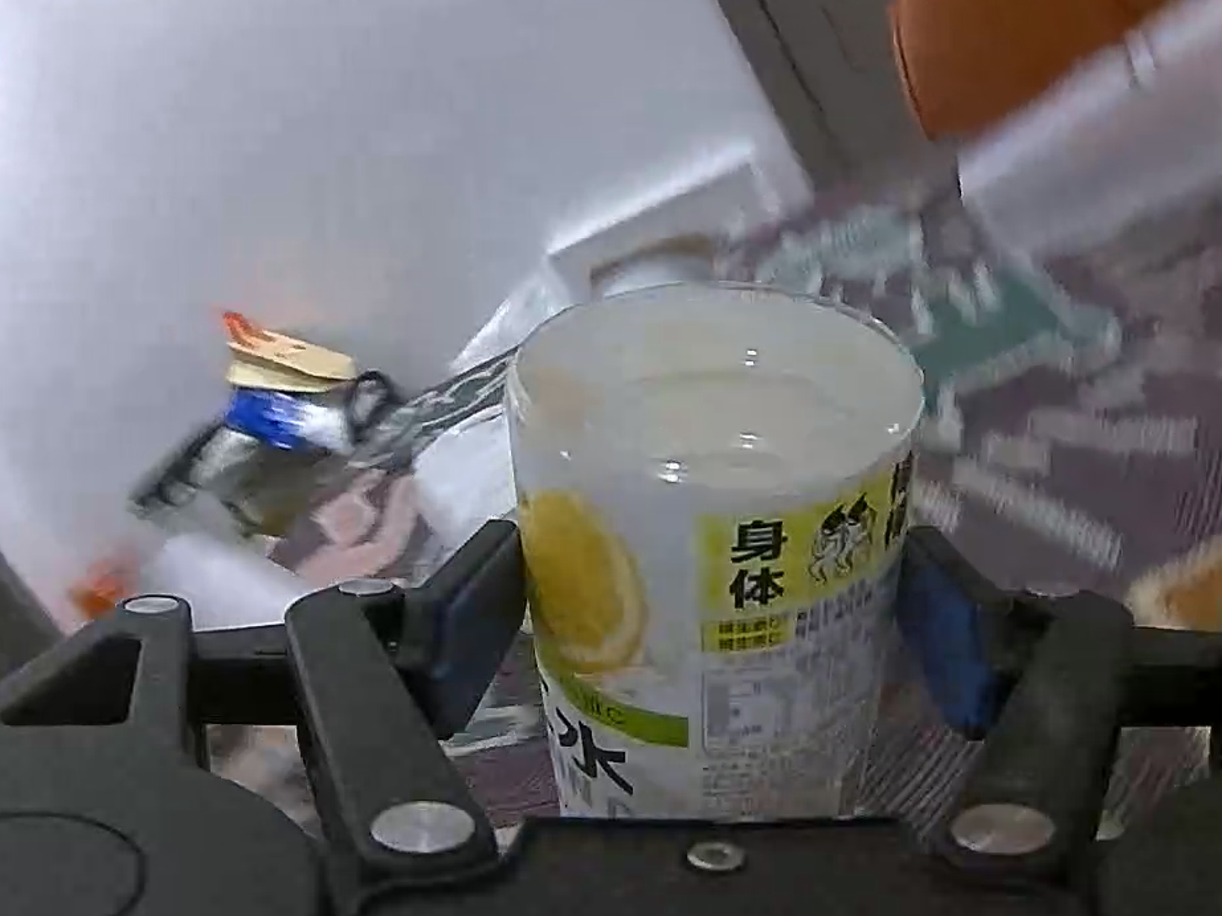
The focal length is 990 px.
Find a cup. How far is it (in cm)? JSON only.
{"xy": [654, 595], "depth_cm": 10.9}
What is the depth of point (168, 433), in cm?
215.9
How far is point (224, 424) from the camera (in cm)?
203.4
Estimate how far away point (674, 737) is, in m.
0.116
